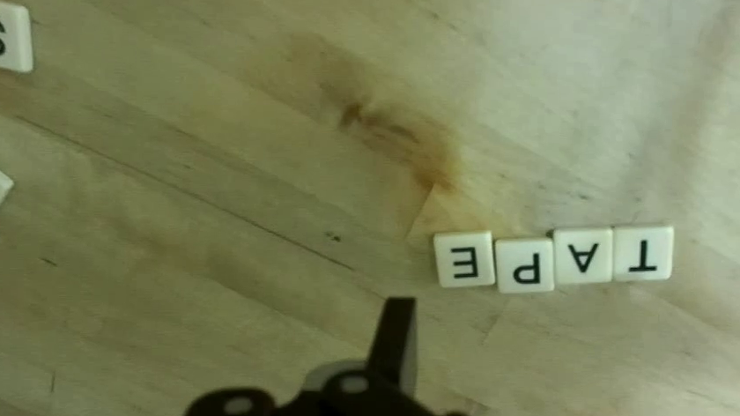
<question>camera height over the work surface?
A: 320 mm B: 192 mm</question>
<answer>B</answer>
